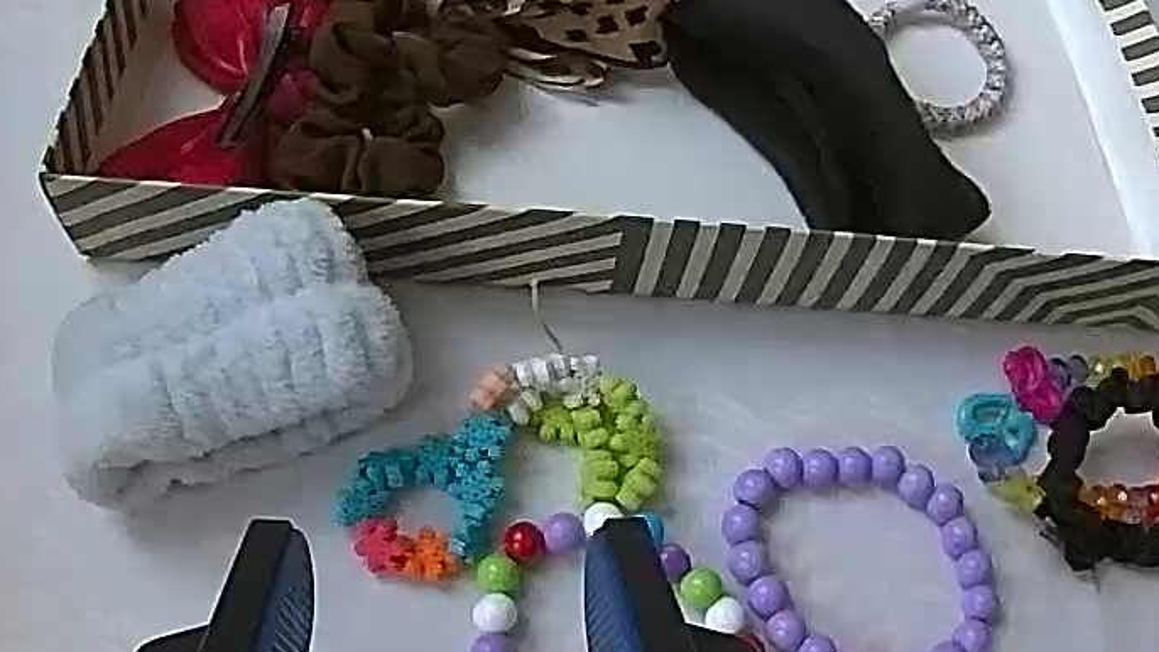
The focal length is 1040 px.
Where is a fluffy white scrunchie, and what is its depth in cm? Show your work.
Position in the image: (249, 348)
Edges: (63, 440), (373, 285)
Size in pixels = √((373 − 63)² + (440 − 285)²) = 347 px
Physical size ≈ 7.8 cm
Distance = focal length × physical size ÷ size in pixels = 1040 × 7.8 ÷ 347 = 23.4 cm
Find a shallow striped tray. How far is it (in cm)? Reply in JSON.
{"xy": [117, 220], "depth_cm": 26.0}
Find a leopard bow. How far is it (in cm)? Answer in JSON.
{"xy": [578, 14], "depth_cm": 30.3}
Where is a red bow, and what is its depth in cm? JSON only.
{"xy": [220, 29], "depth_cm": 30.9}
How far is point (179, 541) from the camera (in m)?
0.24
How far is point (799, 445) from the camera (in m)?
0.25
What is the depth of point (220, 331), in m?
0.22
